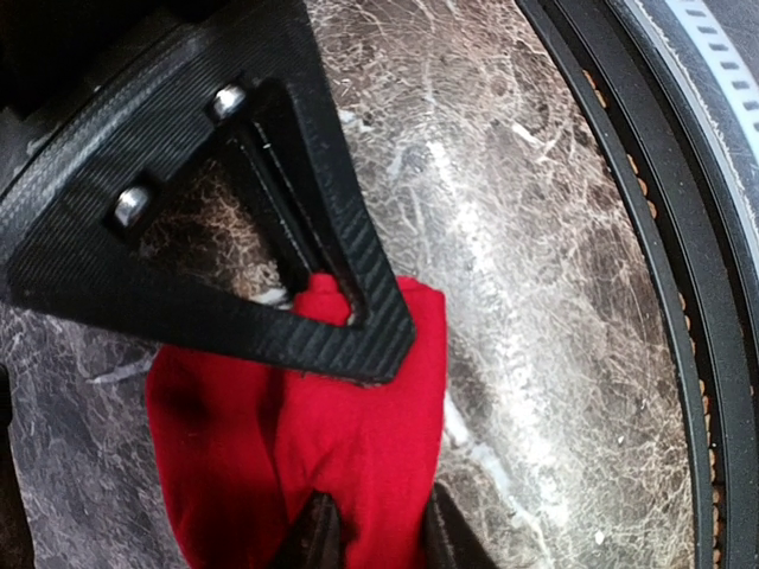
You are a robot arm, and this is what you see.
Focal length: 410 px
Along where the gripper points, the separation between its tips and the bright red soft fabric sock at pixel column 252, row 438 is 11 mm.
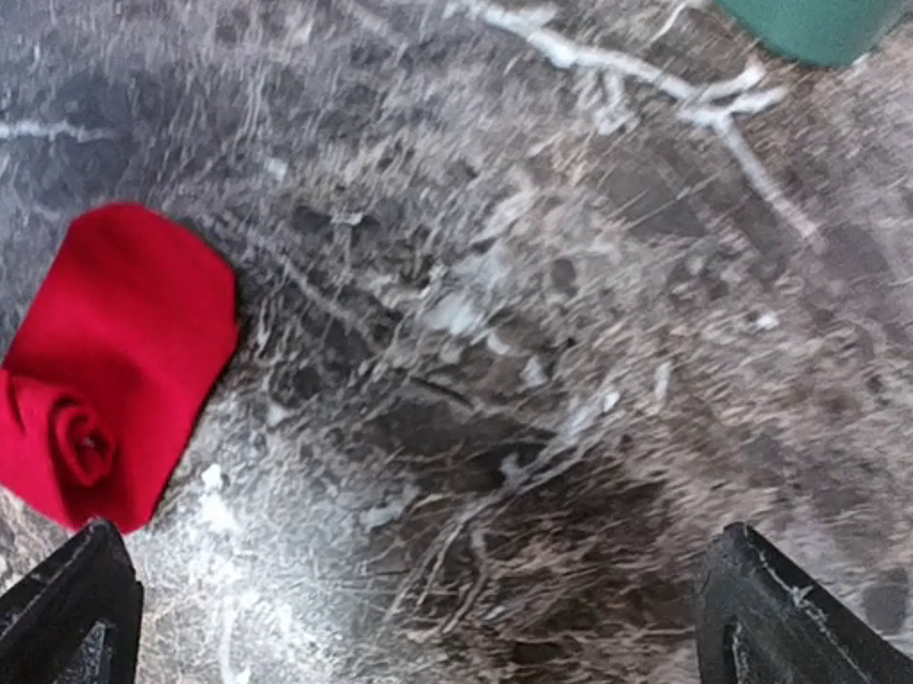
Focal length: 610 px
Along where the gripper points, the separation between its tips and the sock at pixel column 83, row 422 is 54 mm.
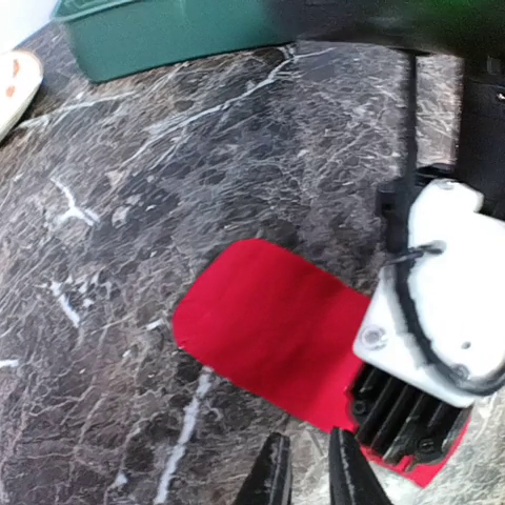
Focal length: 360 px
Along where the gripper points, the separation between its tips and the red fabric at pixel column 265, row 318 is 106 mm.
